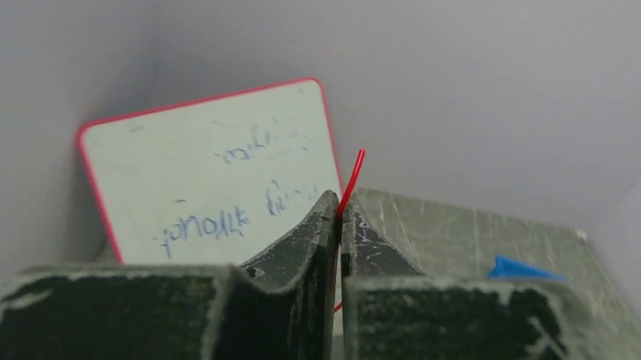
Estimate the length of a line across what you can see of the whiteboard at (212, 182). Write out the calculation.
True size ≈ 41.3 cm
Endpoints: (99, 206), (334, 158)
Size in pixels = √((334 - 99)² + (206 - 158)²) = 240 px
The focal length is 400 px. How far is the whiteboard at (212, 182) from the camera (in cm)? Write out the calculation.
Depth = focal length × true size / size in pixels = 400 × 41.3 / 240 = 68.8 cm
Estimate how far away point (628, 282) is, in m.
1.004
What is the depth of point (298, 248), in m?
0.090
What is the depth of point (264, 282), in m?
0.067
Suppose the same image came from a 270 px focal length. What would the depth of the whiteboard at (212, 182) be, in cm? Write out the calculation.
Depth = focal length × true size / size in pixels = 270 × 41.3 / 240 = 46.5 cm
